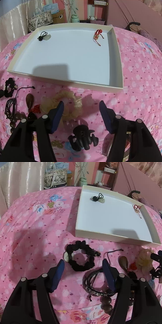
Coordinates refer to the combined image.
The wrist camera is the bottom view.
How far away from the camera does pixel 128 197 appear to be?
0.872 ft

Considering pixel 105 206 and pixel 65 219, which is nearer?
pixel 65 219

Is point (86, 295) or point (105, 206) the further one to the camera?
point (105, 206)

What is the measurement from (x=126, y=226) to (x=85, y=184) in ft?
2.965

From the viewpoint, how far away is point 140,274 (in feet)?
0.512

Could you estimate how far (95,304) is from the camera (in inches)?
4.80

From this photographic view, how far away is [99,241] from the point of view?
188 millimetres

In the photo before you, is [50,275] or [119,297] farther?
[50,275]

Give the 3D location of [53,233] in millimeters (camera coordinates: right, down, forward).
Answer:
(-68, -24, 181)

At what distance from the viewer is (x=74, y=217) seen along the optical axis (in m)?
0.209

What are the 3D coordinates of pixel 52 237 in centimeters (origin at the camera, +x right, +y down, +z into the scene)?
(-6.7, -1.3, 17.6)

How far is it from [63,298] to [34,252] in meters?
0.117

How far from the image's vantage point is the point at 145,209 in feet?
0.851

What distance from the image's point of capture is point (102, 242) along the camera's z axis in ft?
0.616

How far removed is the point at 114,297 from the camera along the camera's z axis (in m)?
0.131

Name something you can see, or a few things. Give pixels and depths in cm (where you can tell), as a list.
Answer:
- black braided bracelet (95, 281)
- wooden bead bracelet (106, 302)
- tray (114, 237): 17.0 cm
- red knot (133, 266): 16.0 cm
- black scrunchie (81, 256): 16.7 cm

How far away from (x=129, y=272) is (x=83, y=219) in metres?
0.190

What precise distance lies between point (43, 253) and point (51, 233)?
0.053m
